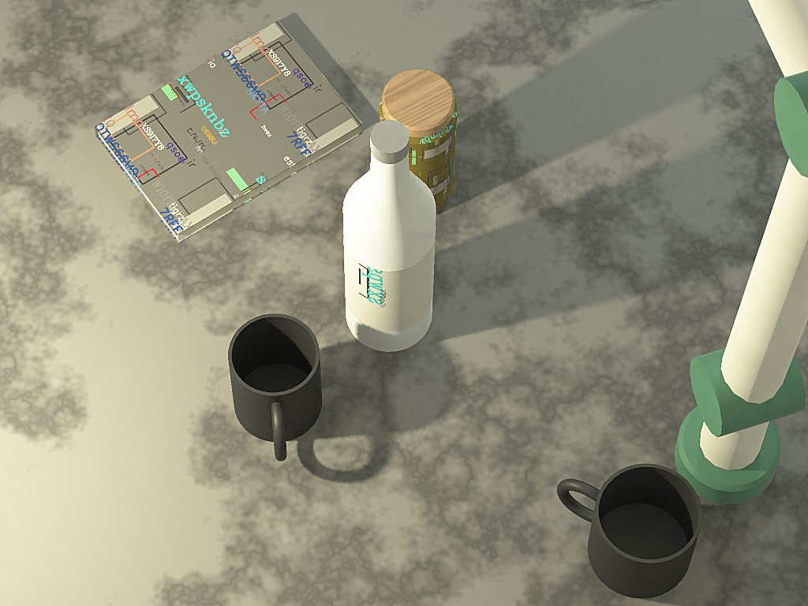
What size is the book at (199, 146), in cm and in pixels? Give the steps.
True size ≈ 20.4 cm
Edge pixels: (134, 186), (322, 73)
Size in the image = √((322 - 134)² + (186 - 73)²) = 219 px
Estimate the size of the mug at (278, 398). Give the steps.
True size ≈ 12.0 cm
Edge pixels: (268, 314), (286, 455)
Size in the image = √((286 - 268)² + (455 - 314)²) = 142 px
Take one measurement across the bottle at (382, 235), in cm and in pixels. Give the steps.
True size ≈ 7.5 cm
Edge pixels: (343, 235), (435, 235)
Size in the image = 435 - 343 = 92 px
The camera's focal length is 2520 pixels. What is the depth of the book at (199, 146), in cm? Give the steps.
Depth = focal length × true size / size in the image = 2520 × 20.4 / 219 = 234.7 cm
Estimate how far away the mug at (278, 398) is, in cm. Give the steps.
Depth = focal length × true size / size in the image = 2520 × 12.0 / 142 = 213.0 cm
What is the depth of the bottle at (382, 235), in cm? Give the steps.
Depth = focal length × true size / size in the image = 2520 × 7.5 / 92 = 205.4 cm
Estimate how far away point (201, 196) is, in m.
2.251
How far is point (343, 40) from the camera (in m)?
2.347
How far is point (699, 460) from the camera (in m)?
2.116
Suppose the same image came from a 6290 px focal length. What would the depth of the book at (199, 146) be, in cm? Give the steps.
Depth = focal length × true size / size in the image = 6290 × 20.4 / 219 = 585.9 cm
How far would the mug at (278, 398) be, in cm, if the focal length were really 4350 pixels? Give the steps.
Depth = focal length × true size / size in the image = 4350 × 12.0 / 142 = 367.6 cm
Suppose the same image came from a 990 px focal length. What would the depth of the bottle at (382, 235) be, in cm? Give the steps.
Depth = focal length × true size / size in the image = 990 × 7.5 / 92 = 80.7 cm
